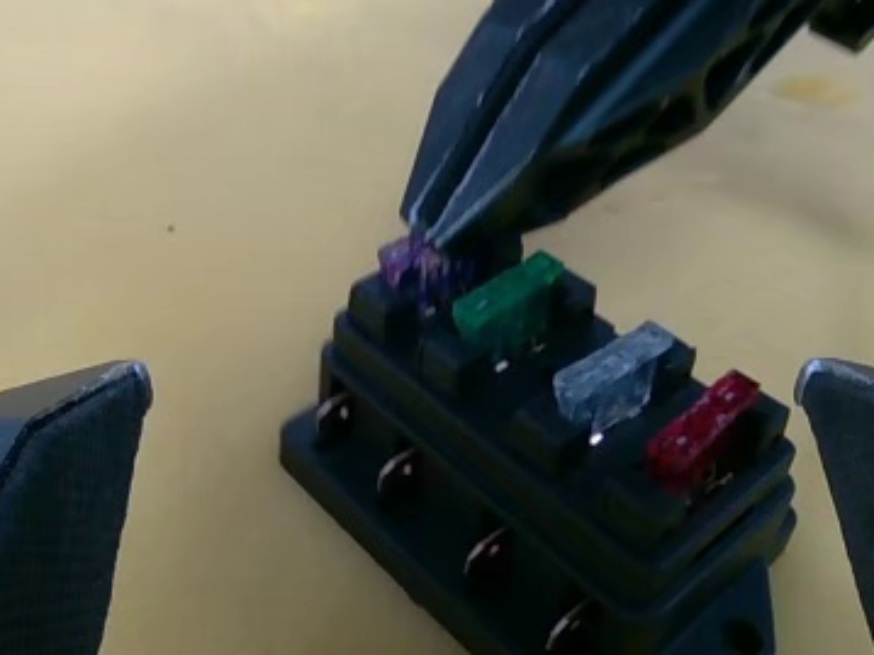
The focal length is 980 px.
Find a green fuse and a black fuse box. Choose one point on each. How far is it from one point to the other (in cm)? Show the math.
Green fuse: at (500, 317), depth ~ 12.9 cm
Black fuse box: at (597, 588), depth ~ 12.0 cm
Offset across the image ~ 3.5 cm
Depth offset = 12.9 - 12.0 = 0.9 cm
Straight-line distance = sqrt(offset across the image**2 + depth offset**2) = sqrt(3.5**2 + 0.9**2) = 3.6 cm
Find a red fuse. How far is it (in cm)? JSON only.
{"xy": [685, 451], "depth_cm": 11.6}
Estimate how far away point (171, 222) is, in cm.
19.5
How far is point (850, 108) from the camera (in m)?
0.244
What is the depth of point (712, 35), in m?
0.128
